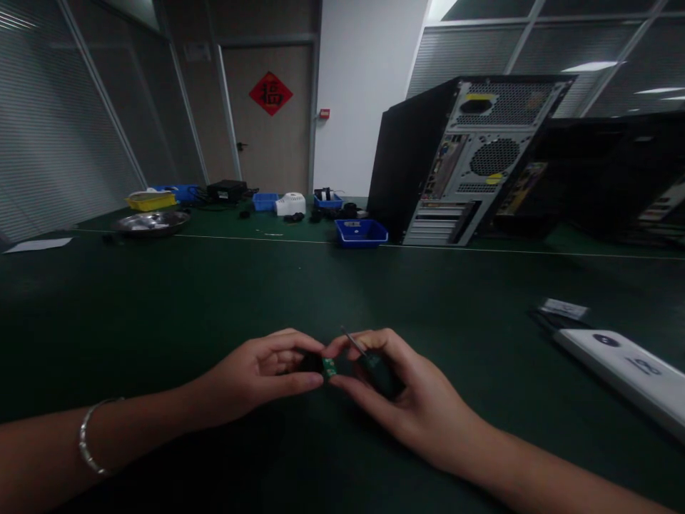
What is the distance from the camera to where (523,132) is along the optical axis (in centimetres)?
45.7

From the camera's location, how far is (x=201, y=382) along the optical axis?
0.574 feet

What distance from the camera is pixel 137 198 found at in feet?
2.34

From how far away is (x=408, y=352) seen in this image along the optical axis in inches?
7.64

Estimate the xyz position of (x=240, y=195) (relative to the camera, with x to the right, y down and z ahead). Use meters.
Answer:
(-0.458, -0.375, 0.914)

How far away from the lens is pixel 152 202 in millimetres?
749

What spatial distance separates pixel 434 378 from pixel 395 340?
38mm

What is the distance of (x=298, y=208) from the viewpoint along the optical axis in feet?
2.56

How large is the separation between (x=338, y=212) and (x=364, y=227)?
0.19m

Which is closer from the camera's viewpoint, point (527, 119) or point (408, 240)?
point (527, 119)

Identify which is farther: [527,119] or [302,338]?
[527,119]

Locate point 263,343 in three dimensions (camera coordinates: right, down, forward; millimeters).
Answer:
(-76, 110, 208)

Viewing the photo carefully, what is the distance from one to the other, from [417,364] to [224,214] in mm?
829

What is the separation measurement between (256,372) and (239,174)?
3565 mm

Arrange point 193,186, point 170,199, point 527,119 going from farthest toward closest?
1. point 193,186
2. point 170,199
3. point 527,119

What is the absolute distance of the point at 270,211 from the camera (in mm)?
813

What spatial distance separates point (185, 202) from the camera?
2.721 ft

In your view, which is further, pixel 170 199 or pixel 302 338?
pixel 170 199

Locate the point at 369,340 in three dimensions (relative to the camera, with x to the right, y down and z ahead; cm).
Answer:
(2.1, 9.2, 19.9)

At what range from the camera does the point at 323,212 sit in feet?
2.54

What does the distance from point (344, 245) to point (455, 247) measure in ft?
0.95

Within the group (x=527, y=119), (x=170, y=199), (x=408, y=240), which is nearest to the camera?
(x=527, y=119)

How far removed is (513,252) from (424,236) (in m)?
0.22
